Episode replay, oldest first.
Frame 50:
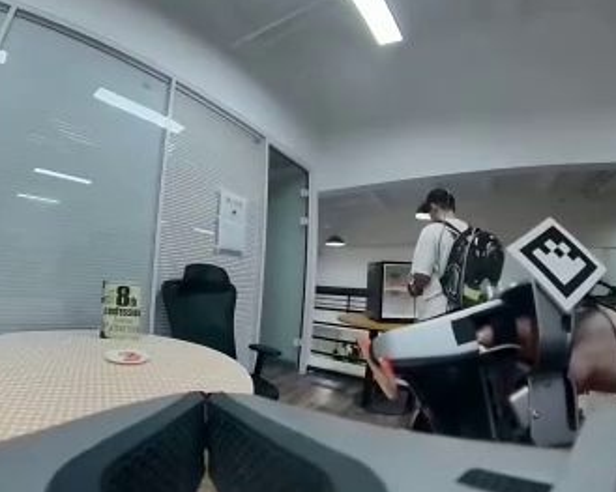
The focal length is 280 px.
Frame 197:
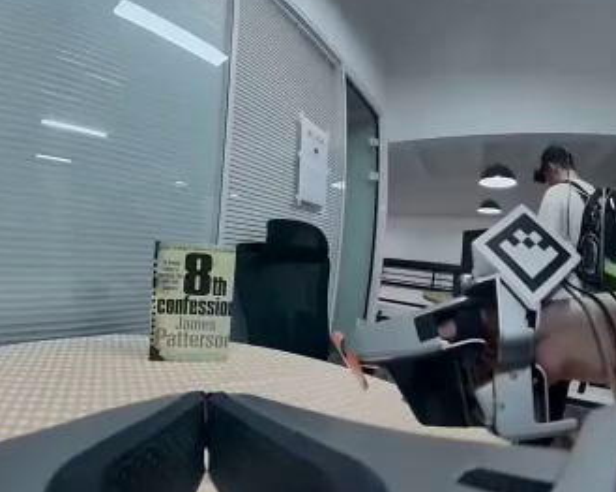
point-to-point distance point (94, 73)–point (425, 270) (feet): 11
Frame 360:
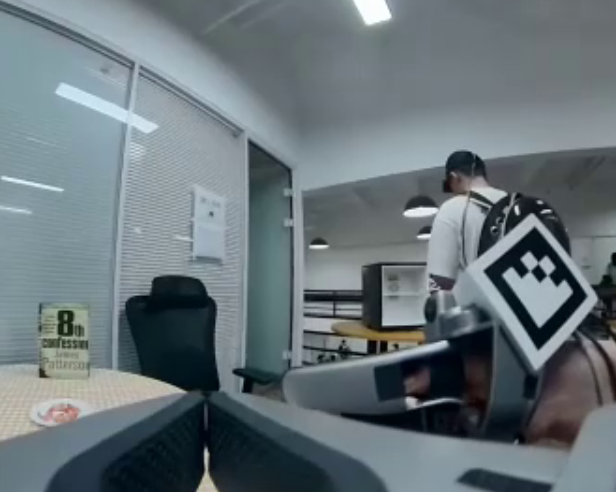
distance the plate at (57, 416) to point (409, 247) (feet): 15
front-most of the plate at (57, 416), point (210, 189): plate at (57, 416)
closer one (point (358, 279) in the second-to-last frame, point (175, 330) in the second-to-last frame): point (175, 330) in the second-to-last frame
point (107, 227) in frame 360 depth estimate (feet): 4
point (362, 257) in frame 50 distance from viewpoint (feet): 15
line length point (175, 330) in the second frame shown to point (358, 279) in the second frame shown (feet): 8
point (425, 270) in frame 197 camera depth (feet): 11
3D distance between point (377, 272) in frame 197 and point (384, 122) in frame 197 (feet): 5
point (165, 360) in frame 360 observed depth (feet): 4
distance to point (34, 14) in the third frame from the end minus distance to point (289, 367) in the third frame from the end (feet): -8
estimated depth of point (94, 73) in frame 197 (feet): 2
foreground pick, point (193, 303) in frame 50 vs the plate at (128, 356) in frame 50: plate at (128, 356) in frame 50
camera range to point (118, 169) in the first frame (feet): 4
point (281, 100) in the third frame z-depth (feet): 10
